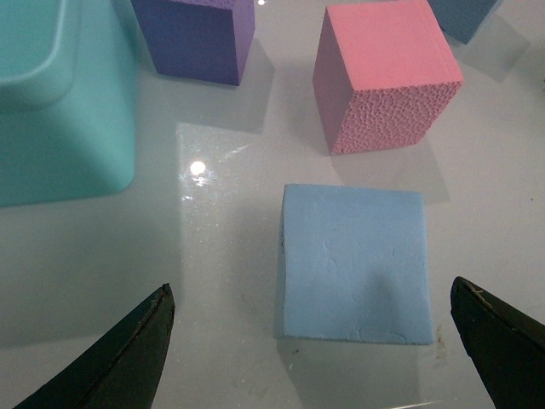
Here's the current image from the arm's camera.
How far is point [240, 270] to point [537, 106]? Give it in inches. A rough figure will do. Leave out the unit.

9

Please report the distance between the lens and point [406, 256]. Give it in inches. A rough figure will do. Leave out the unit.

5

farther from camera: point [240, 270] than point [537, 106]? Yes or no?

No

Between point [80, 319] and point [142, 384], which is further from where the shot was taken?

point [80, 319]

Point [110, 145]: more than 3 inches from the lens or not? Yes or no?

Yes

Please report the distance between the lens and point [238, 18]. Give it in inches. A rough figure will do. Leave out the unit.

8

